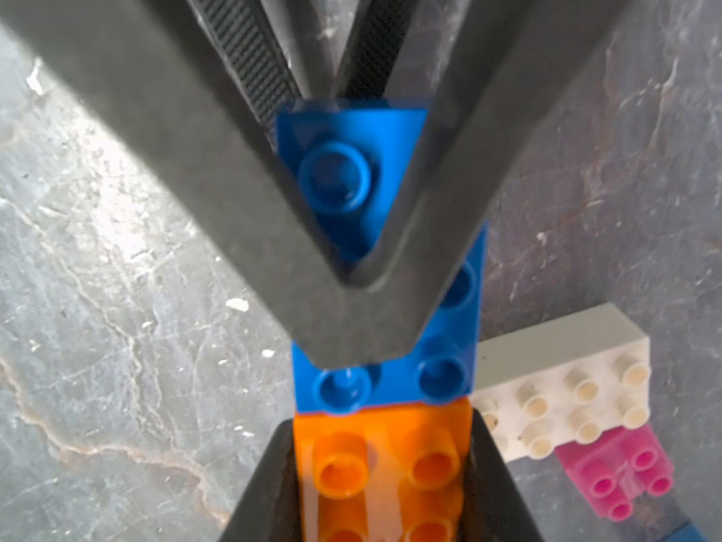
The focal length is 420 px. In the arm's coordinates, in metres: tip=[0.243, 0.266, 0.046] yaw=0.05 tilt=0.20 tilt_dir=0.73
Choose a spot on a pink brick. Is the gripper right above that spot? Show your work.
Pink brick: at (618, 472)
Going straight down, the gripper lands at: (353, 340)
Error right in the image ≈ 0.086 m
Error up in the image ≈ -0.042 m
Image right, in the arm's axes = (cos(yaw), sin(yaw)) = (cos(0.05), sin(0.05)) = (0.999, 0.050)
Image up, in the arm's axes = (-sin(yaw), cos(yaw)) = (-0.050, 0.999)
Move = error right * image right + error up * image up = 0.086 * (0.999, 0.050) + (-0.042) * (-0.050, 0.999) = (0.088, -0.038) m
New position = tip + move = (0.243, 0.266) + (0.088, -0.038) = (0.331, 0.228) m
Distance to move = sqrt(0.088^2 + (-0.038)^2) = 0.096 m
Lined up (within 0.02 m)? 0.096 >= 0.02, so no
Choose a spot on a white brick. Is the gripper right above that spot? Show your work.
White brick: at (560, 369)
Going straight down, the gripper lands at: (353, 340)
Error right in the image ≈ 0.060 m
Error up in the image ≈ -0.003 m
Image right, in the arm's axes = (cos(yaw), sin(yaw)) = (cos(0.05), sin(0.05)) = (0.999, 0.050)
Image up, in the arm's axes = (-sin(yaw), cos(yaw)) = (-0.050, 0.999)
Move = error right * image right + error up * image up = 0.060 * (0.999, 0.050) + (-0.003) * (-0.050, 0.999) = (0.060, 0.000) m
New position = tip + move = (0.243, 0.266) + (0.060, 0.000) = (0.303, 0.266) m
Distance to move = sqrt(0.060^2 + 0.000^2) = 0.060 m
Lined up (within 0.02 m)? 0.060 >= 0.02, so no
